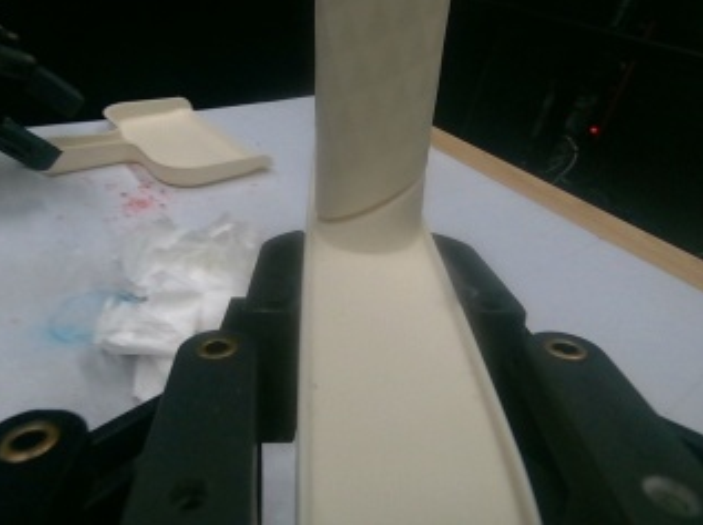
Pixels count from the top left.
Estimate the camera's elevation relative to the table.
The camera is at 20.2 cm.
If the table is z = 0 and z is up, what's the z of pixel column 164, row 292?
It's 1.8 cm up.
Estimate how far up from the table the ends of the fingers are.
I'd estimate 13.2 cm.
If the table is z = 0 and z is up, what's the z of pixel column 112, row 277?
Its height is 0.0 cm.
